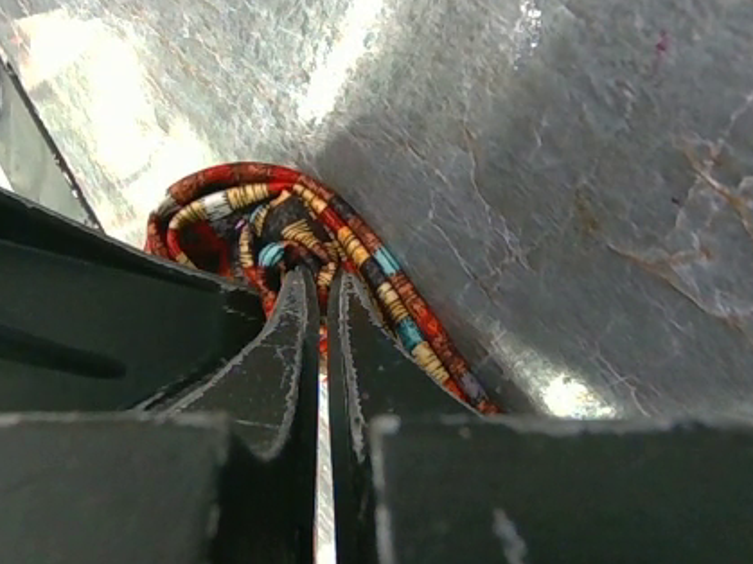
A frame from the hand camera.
Give the lateral move that would center the gripper on the fabric at x=247, y=221. Report lengths in cm. -> 2 centimetres to the left
How far past the fingertips, in the pointing direction, is the fabric at x=247, y=221 in cm? -> 2 centimetres
